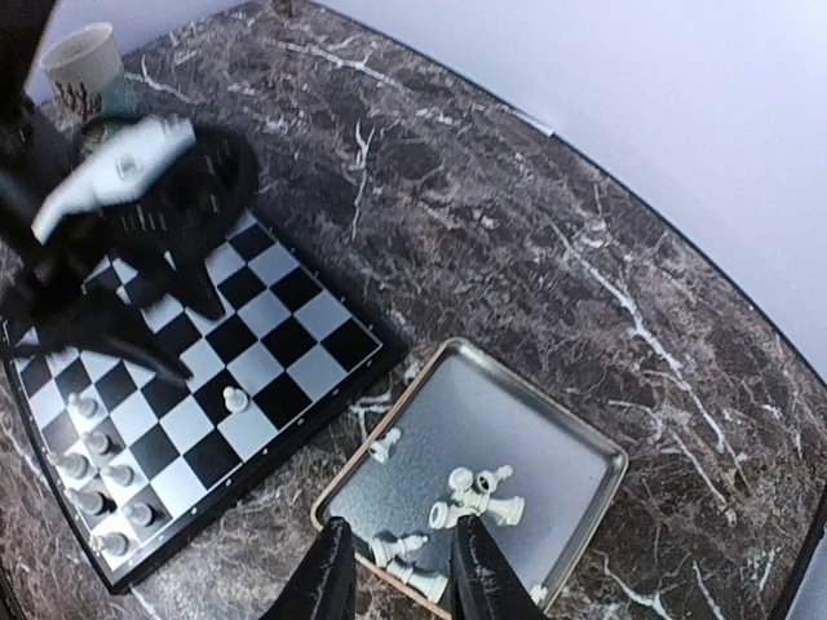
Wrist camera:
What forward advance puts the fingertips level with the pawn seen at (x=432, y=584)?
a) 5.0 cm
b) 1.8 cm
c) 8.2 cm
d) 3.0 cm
c
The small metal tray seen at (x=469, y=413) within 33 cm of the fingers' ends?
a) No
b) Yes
b
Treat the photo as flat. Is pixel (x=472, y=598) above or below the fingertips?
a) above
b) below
b
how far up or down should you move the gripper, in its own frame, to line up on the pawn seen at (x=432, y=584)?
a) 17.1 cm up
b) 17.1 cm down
b
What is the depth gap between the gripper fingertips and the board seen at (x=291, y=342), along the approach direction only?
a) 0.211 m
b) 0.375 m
a
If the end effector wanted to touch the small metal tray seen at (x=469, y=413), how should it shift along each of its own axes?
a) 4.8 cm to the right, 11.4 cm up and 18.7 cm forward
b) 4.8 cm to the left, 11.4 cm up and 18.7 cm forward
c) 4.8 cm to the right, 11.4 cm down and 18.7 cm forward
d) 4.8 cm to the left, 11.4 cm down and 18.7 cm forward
c
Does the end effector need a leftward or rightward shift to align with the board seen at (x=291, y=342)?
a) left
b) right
a
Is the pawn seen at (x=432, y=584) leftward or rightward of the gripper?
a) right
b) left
a
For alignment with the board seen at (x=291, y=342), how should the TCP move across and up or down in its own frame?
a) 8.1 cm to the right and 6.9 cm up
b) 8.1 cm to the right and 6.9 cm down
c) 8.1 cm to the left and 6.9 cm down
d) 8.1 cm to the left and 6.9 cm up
c
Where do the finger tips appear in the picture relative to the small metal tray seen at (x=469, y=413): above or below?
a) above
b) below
b
